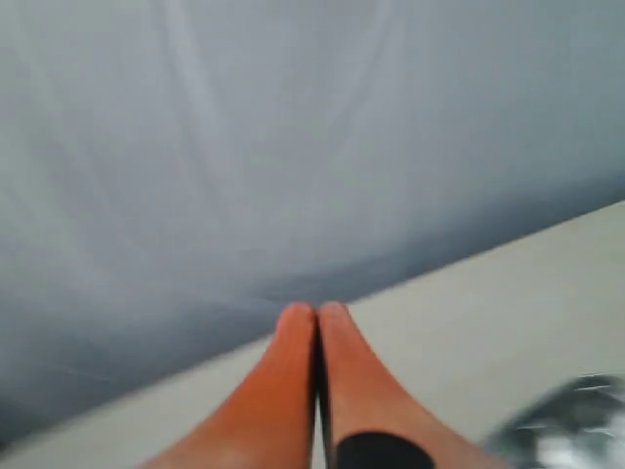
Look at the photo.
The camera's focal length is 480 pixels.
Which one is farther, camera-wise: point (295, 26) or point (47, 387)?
Point (47, 387)

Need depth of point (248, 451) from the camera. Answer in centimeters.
6 centimeters

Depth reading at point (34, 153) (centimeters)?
49 centimeters

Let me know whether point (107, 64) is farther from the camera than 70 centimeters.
No

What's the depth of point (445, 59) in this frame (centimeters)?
62 centimeters

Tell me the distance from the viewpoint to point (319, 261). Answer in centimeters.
70 centimeters

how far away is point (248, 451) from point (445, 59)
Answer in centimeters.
62 centimeters

